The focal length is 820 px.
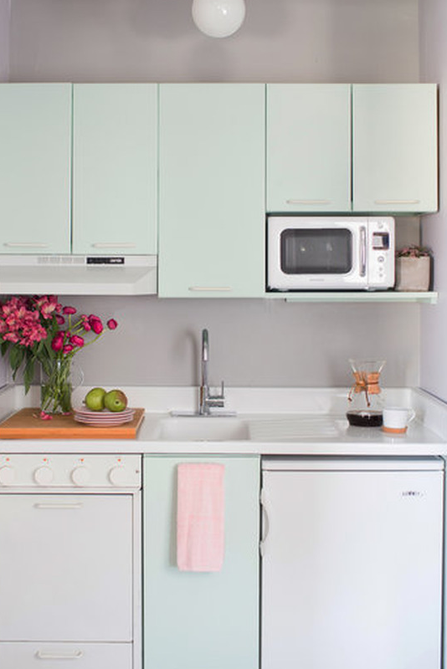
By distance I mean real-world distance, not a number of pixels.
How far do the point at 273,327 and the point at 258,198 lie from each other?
2.00ft

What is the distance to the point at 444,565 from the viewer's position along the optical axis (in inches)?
113

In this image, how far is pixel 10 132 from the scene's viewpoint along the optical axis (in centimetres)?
298

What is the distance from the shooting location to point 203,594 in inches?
112

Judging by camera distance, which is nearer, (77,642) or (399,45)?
(77,642)

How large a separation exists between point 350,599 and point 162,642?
0.66 m

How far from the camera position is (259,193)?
302 cm

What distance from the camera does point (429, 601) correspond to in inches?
112

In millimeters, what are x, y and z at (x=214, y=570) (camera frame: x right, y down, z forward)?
(-31, 795, 2794)

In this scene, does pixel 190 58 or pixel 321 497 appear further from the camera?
pixel 190 58

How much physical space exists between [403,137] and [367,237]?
1.30 feet

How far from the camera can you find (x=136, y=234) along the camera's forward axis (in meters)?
3.02

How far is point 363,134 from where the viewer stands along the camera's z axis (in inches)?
119

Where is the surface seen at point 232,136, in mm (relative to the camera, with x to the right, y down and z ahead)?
(32, -725, 2998)

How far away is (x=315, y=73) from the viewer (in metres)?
3.34

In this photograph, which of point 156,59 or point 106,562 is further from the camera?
point 156,59

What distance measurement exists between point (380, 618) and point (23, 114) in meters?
2.19

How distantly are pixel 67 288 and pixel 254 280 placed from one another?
0.70 meters

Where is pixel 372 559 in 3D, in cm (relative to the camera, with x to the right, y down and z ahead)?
(50, 76, 284)

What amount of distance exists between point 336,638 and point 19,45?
8.43ft

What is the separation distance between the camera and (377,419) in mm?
3159
